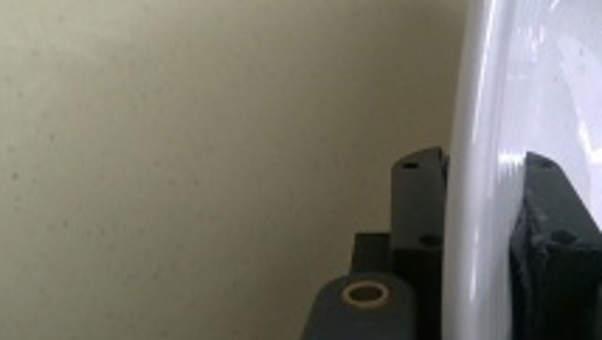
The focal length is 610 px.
From where the picture was taken, the plate at [597, 54] is about 175 mm away.
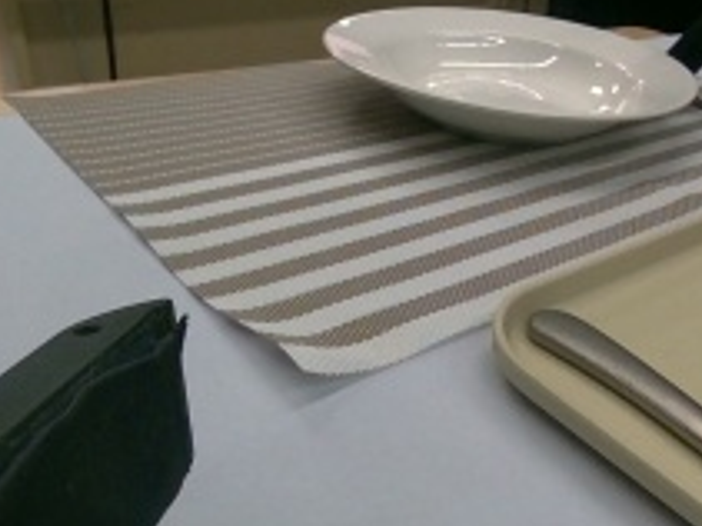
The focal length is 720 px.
From where the picture was taken, point [474, 501] is about 175 mm away.
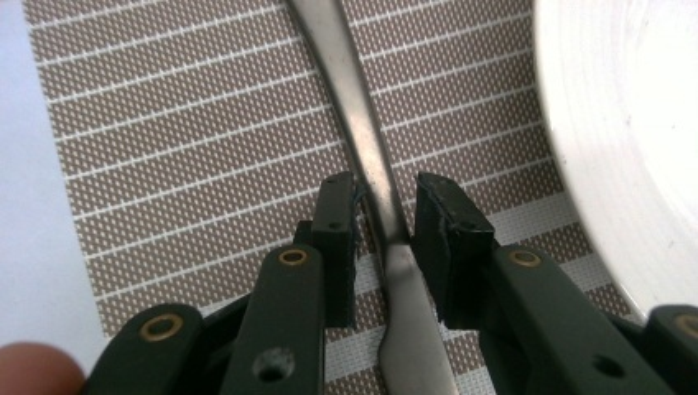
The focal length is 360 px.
From where the picture was taken, the striped placemat at [180, 130] is about 116 mm away.
